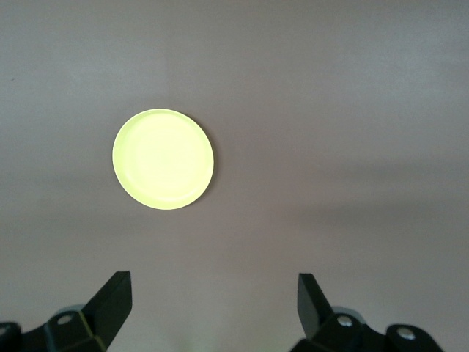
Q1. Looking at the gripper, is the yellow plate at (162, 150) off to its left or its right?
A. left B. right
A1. A. left

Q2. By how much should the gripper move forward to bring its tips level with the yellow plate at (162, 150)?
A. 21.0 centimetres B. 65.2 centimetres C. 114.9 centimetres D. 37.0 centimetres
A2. D. 37.0 centimetres

